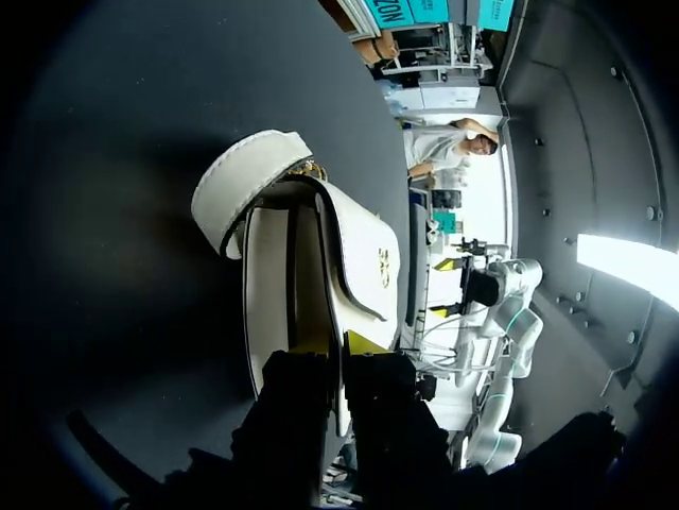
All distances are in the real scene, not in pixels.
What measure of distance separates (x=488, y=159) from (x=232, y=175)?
18.005ft

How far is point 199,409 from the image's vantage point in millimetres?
84

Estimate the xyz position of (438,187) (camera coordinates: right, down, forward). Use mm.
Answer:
(2205, -1444, 4490)

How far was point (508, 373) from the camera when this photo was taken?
579 millimetres

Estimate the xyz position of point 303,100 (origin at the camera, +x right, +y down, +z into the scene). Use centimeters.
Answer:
(-3.1, -13.5, 16.5)

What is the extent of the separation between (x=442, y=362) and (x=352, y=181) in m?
2.197

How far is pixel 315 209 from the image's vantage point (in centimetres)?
10.3

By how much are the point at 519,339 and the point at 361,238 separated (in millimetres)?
622

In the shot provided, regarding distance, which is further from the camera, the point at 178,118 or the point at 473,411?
the point at 473,411

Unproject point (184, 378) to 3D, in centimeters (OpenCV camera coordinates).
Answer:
(-7.8, 6.3, 8.0)

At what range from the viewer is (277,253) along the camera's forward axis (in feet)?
0.383

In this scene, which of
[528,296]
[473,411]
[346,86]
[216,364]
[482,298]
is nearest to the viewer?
[216,364]

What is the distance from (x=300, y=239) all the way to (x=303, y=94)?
5.77 inches

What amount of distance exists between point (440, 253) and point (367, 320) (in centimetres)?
495.4

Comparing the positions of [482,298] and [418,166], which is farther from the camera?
[418,166]

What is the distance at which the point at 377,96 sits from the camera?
1.296 ft

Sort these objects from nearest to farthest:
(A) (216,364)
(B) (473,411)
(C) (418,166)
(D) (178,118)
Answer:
(D) (178,118) → (A) (216,364) → (C) (418,166) → (B) (473,411)

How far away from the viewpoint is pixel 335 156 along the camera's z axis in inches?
8.96

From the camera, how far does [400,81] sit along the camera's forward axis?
116.91 inches

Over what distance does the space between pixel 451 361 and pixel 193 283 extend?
2.198m

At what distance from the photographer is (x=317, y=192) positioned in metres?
0.100

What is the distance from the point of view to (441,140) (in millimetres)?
1423

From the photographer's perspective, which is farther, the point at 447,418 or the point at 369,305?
the point at 447,418
